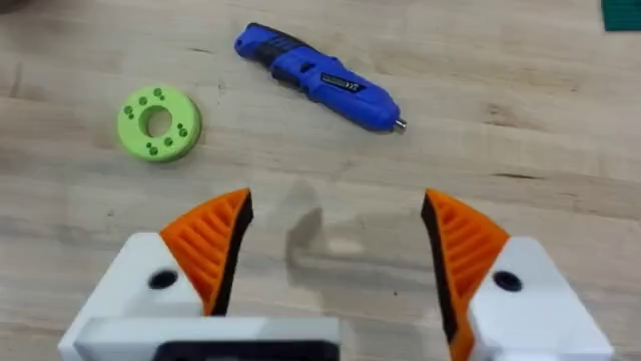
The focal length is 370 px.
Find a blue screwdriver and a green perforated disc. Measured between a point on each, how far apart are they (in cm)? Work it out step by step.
Blue screwdriver: at (301, 66), depth ≈ 40.6 cm
Green perforated disc: at (154, 99), depth ≈ 42.0 cm
Offset across the image ≈ 17.3 cm
Depth offset = 42.0 − 40.6 = 1.4 cm
Distance = √(offset across the image² + depth offset²) = √(17.3² + 1.4²) = 17.4 cm
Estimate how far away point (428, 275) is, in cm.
41.0
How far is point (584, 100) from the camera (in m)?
0.440
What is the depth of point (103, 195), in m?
0.424
